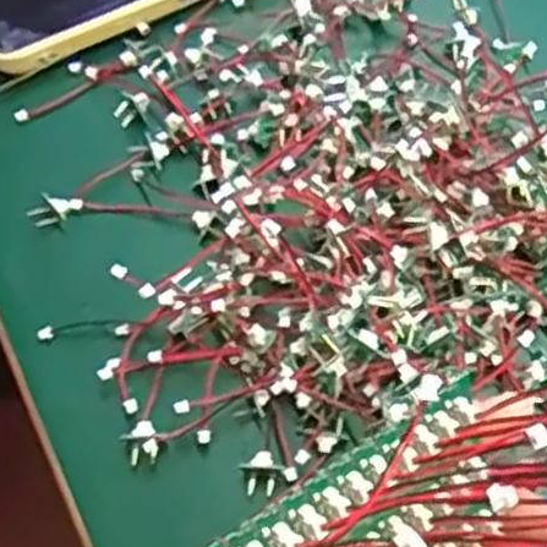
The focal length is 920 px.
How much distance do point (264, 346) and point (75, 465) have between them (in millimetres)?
83

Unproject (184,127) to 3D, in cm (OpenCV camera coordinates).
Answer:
(-3.6, -6.0, 41.2)

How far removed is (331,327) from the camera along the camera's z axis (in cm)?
33.6

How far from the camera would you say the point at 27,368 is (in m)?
0.372

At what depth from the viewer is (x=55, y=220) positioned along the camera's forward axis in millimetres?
402

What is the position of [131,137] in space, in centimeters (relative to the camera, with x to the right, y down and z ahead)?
(-5.9, -5.6, 41.7)

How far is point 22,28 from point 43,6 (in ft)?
0.046

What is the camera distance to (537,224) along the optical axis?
1.164ft

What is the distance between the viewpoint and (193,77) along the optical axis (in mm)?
433

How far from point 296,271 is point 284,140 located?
67 mm

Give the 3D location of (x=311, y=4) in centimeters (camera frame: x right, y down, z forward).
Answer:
(1.9, -12.2, 44.5)

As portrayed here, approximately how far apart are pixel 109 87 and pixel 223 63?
51 mm

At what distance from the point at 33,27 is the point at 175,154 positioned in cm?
9.0

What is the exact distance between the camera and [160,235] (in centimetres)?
39.1

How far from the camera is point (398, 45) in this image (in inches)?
17.01

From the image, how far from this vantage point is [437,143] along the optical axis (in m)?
0.382

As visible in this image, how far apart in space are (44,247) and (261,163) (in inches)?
3.75

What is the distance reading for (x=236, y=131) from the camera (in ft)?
1.343
